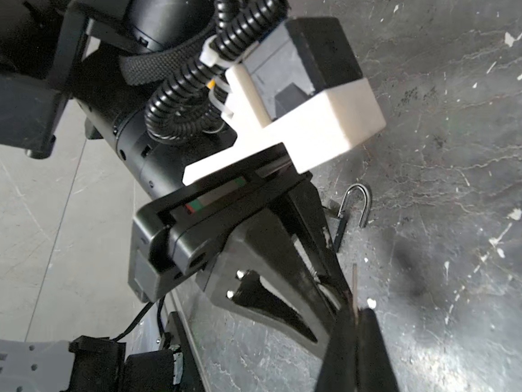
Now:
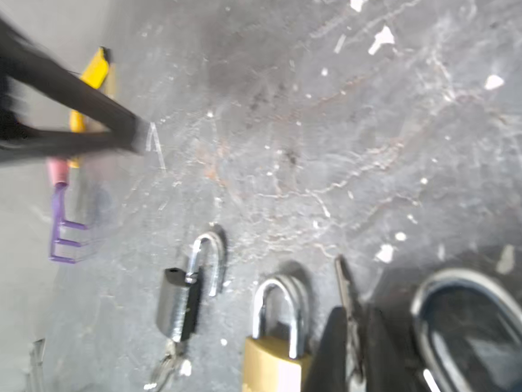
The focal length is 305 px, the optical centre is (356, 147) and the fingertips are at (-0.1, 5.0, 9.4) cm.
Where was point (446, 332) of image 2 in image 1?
out of view
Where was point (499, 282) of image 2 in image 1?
out of view
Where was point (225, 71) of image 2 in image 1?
[376, 69]
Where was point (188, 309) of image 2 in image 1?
[337, 234]
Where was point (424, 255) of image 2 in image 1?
out of view
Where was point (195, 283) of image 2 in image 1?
[342, 218]
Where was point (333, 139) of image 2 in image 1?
[478, 134]
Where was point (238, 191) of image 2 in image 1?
[385, 159]
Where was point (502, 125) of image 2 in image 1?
out of view
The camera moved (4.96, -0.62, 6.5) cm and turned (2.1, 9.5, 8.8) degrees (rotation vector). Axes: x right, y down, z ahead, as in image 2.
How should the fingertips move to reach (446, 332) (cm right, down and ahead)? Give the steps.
Same point in image 1: out of view, so can't triangulate
Estimated depth: about 8.5 cm
Right of the camera: about 2.5 cm
Down from the camera: about 4.8 cm
Offset = (right, down, depth) - fingertips = (2.5, 4.8, 8.5) - (-0.1, 5.0, 9.4) = (2.6, -0.2, -0.9) cm
Would closing now pinch that exact spot? maybe
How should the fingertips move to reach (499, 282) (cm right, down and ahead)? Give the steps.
Same point in image 1: out of view, so can't triangulate
Estimated depth: about 7.8 cm
Right of the camera: about 3.7 cm
Down from the camera: about 3.2 cm
Offset = (right, down, depth) - fingertips = (3.7, 3.2, 7.8) - (-0.1, 5.0, 9.4) = (3.8, -1.8, -1.6) cm
Would closing now pinch that exact spot? no
